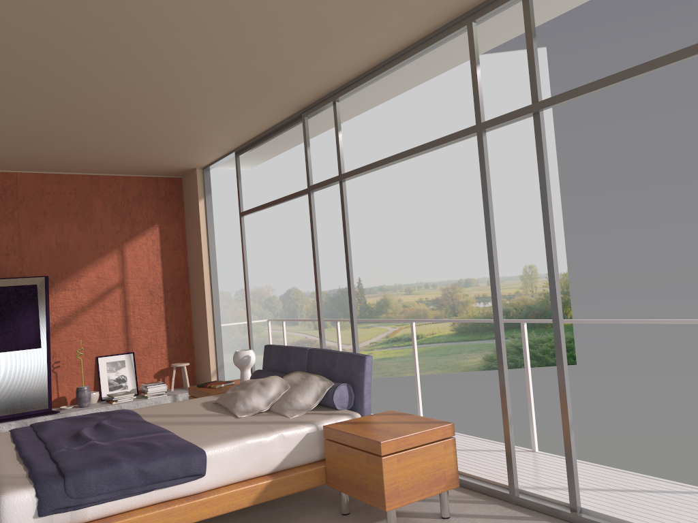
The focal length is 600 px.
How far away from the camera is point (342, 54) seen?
176 inches

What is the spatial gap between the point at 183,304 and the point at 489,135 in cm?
1874

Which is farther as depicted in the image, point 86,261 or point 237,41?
point 86,261

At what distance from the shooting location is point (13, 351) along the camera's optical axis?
6733mm

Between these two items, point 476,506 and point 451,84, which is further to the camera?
point 451,84

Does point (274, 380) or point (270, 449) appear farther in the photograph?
point (274, 380)

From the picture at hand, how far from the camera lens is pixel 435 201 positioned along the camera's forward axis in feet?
80.2

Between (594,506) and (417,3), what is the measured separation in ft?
10.4

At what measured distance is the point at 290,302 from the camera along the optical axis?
2492 cm

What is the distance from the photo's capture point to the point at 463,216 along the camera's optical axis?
24297 mm

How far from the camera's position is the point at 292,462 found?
3862mm

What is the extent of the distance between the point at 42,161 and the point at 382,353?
61.8 ft

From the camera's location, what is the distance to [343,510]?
3835mm

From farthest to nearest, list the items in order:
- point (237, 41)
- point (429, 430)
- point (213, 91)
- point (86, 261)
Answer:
point (86, 261) → point (213, 91) → point (237, 41) → point (429, 430)

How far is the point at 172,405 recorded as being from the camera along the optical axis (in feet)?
16.7

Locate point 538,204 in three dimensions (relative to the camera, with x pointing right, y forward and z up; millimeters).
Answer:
(7515, 24016, 2261)

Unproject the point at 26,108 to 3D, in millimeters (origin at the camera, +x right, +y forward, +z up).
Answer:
(-2712, 5090, 1289)

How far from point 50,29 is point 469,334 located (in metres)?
21.9

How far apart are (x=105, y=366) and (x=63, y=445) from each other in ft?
13.5

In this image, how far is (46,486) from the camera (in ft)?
10.1

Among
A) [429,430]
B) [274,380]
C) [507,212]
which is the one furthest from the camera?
[507,212]

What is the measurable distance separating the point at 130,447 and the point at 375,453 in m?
1.43

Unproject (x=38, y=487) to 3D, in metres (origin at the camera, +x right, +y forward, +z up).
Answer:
(-1.58, 3.07, -1.15)
